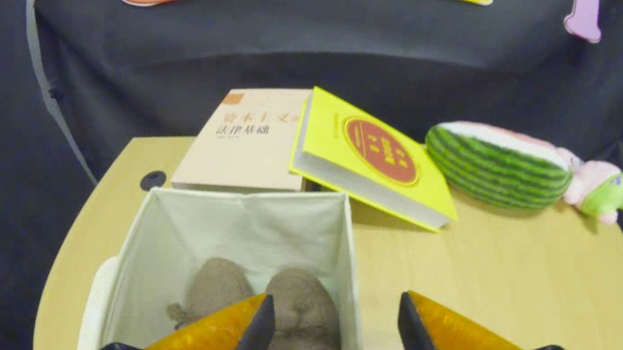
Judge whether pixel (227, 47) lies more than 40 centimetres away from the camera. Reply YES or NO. YES
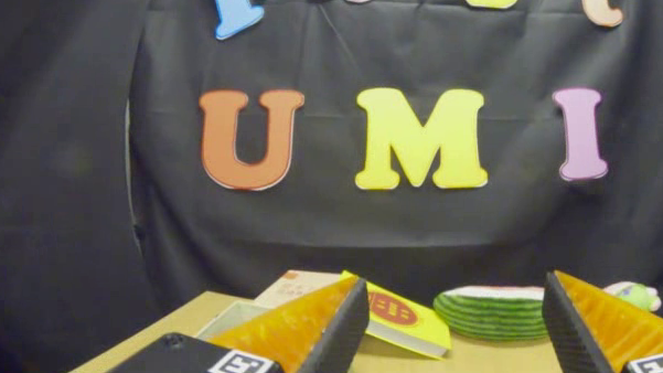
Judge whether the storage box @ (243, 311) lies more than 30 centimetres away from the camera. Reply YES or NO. YES
